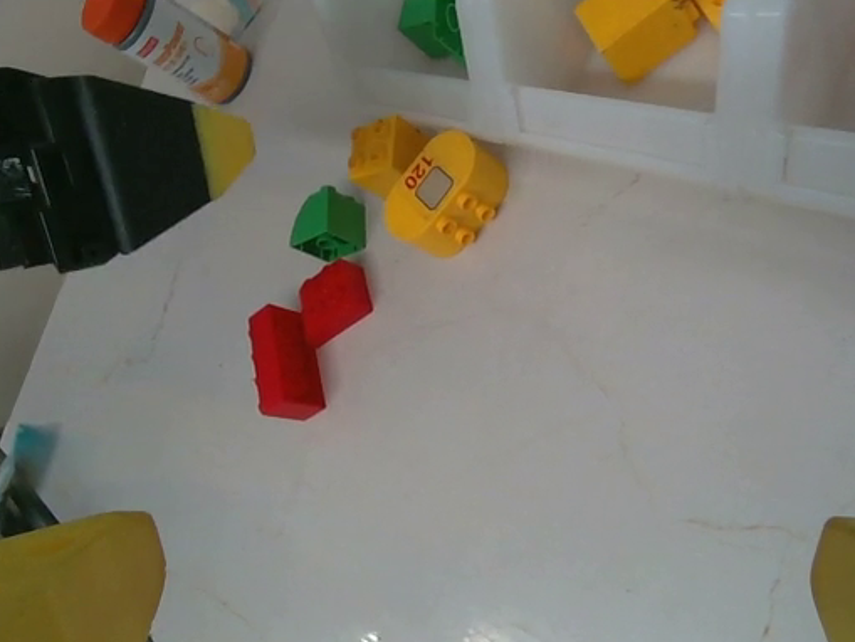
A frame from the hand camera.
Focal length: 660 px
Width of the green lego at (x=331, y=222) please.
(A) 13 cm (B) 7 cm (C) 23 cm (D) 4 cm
(D)

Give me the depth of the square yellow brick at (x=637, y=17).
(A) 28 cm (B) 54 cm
(A)

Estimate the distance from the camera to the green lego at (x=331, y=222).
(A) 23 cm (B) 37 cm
(B)

